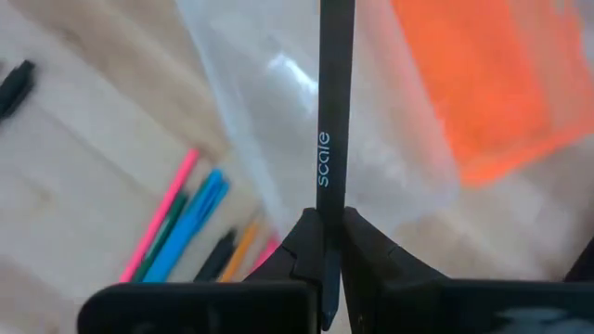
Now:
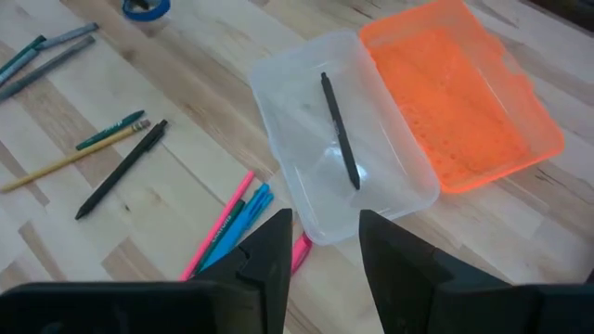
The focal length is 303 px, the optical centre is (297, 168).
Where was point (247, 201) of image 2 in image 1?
[191, 197]
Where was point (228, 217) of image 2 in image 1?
[165, 221]
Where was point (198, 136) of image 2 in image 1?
[97, 90]
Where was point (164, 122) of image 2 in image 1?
[28, 64]
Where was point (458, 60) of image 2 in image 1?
out of view
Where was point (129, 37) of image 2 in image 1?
out of view
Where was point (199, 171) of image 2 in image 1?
[108, 149]
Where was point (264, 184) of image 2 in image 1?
[214, 170]
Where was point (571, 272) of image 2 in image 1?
[560, 258]
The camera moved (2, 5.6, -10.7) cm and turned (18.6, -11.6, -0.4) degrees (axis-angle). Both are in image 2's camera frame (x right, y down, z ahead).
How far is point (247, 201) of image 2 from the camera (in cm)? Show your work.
Same point in image 1: (191, 197)
Lens distortion: small
With the camera's turn undone = (191, 197) rotated by (-18.6, 11.6, 0.4) degrees = (250, 299)
Shift in y = 299 - 201 = 98 px
Pixels from centre = 299 - 168 = 131 px
Depth = (focal length · move down - pixels from centre · move ahead) / shift = (303 · 5.6 - 131 · (-10.7)) / 98 = (1696.8 - (-1401.7)) / 98 = 3098.5 / 98 = 31.6 cm
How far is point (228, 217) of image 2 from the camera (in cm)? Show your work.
Same point in image 1: (165, 221)
Lens distortion: small
With the camera's turn undone = (165, 221) rotated by (-18.6, 11.6, 0.4) degrees = (222, 324)
Shift in y = 324 - 217 = 107 px
Pixels from centre = 324 - 168 = 156 px
Depth = (focal length · move down - pixels from centre · move ahead) / shift = (303 · 5.6 - 156 · (-10.7)) / 107 = (1696.8 - (-1669.2)) / 107 = 3366 / 107 = 31.5 cm
